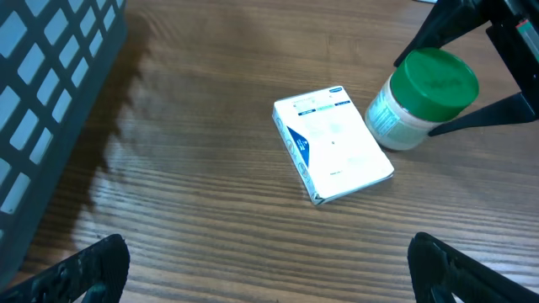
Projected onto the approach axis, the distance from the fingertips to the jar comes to 0.148 m.
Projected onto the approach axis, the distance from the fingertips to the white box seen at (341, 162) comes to 0.149 m.
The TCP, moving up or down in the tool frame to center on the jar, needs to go 0.020 m up.
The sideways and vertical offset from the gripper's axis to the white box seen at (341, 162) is 0.065 m to the right and 0.046 m down.
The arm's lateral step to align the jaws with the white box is 0.065 m to the right.
